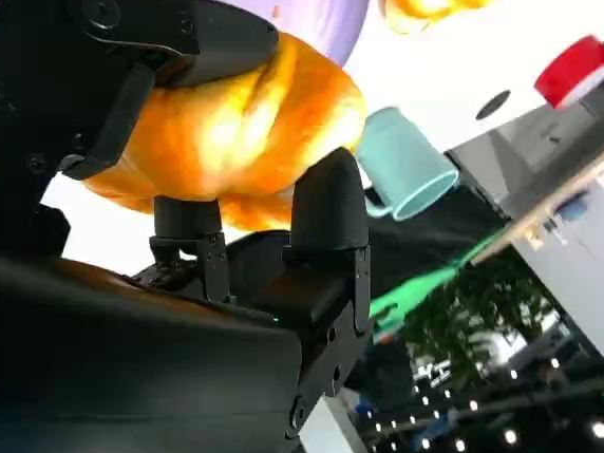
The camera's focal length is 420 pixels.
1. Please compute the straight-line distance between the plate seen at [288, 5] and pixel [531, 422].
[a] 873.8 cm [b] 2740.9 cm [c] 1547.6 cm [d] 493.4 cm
[d] 493.4 cm
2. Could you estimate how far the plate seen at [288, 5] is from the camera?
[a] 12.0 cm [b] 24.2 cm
[b] 24.2 cm
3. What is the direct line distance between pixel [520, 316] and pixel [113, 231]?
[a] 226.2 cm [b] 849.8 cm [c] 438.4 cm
[c] 438.4 cm
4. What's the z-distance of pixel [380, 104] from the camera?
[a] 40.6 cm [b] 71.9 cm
[a] 40.6 cm
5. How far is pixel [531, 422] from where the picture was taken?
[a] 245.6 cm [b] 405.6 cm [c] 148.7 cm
[b] 405.6 cm
